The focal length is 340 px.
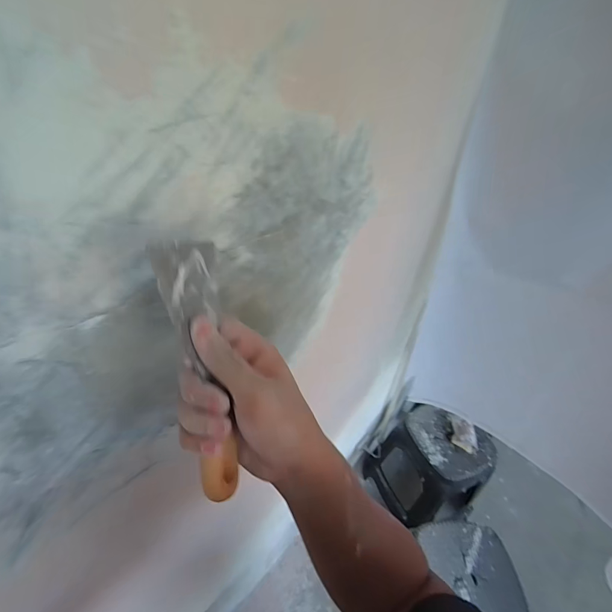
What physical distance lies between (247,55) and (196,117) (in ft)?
0.174

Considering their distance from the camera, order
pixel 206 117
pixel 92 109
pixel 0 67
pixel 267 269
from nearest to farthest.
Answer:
pixel 0 67, pixel 92 109, pixel 206 117, pixel 267 269

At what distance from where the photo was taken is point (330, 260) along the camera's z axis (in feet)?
1.424

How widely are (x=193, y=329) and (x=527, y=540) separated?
188.6 centimetres

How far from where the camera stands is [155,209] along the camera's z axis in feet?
0.727

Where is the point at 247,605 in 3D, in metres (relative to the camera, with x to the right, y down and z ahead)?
(-0.201, 1.021, 1.153)

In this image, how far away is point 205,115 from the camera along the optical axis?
217 mm

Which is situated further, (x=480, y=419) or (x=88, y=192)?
(x=480, y=419)

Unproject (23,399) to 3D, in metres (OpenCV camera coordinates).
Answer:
(-0.184, 0.061, 0.220)

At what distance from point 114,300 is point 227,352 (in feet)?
0.303

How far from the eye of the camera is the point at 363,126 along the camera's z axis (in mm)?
348

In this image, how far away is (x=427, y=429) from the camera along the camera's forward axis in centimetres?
124.5

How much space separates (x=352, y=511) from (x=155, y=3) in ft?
1.138

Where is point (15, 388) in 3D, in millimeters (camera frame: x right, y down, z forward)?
(-183, 52, 213)

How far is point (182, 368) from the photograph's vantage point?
0.690 feet

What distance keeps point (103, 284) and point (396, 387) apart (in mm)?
1139

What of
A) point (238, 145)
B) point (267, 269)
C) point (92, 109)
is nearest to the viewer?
point (92, 109)

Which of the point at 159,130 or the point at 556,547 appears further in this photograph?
the point at 556,547

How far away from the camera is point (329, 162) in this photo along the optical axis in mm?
334

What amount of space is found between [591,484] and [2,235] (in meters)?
0.953

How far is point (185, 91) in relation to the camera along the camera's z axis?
0.201 m

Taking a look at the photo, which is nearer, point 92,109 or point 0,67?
point 0,67

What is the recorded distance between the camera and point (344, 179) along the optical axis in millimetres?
367
